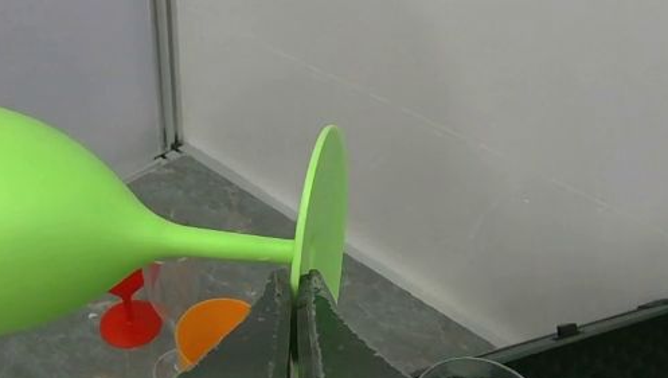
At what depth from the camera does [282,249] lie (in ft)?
0.54

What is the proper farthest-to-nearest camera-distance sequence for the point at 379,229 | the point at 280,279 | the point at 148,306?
the point at 379,229 → the point at 148,306 → the point at 280,279

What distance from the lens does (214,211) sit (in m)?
0.89

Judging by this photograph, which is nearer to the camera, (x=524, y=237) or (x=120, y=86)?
(x=524, y=237)

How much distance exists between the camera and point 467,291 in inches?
30.74

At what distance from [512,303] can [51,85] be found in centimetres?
70.0

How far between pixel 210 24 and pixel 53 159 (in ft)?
2.46

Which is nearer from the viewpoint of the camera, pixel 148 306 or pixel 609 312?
pixel 609 312

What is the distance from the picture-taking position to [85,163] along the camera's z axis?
0.571 feet

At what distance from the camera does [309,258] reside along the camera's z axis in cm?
14.6

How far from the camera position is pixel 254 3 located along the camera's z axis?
2.623ft

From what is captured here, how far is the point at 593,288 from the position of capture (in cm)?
66.5

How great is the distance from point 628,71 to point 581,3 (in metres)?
0.08

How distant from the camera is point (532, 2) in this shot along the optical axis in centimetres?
58.0

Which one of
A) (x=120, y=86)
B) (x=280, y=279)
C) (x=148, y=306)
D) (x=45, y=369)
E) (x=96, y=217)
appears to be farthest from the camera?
(x=120, y=86)

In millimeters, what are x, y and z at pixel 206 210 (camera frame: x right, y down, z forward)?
(-198, 34, 887)

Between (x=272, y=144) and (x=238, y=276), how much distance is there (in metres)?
0.22

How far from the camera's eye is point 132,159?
1.01 metres

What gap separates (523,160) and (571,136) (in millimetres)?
61

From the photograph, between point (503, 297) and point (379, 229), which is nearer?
point (503, 297)

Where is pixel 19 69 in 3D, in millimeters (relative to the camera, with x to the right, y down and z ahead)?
(-425, -161, 766)

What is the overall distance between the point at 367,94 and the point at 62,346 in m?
0.48

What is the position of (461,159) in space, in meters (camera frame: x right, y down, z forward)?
(0.151, -0.034, 0.702)
